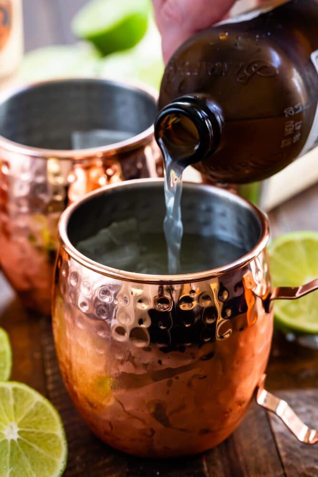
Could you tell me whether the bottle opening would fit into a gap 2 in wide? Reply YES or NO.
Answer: YES
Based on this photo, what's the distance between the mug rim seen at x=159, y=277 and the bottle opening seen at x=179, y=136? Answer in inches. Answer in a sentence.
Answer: The estimated distance from the bottle opening seen at x=179, y=136 to the mug rim seen at x=159, y=277 is 3.0 in.
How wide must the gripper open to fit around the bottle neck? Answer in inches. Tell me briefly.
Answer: In reality, the bottle neck is 1.1 in wide.
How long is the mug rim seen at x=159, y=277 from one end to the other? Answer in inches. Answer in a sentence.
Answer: The actual length of the mug rim seen at x=159, y=277 is close to 3.1 in.
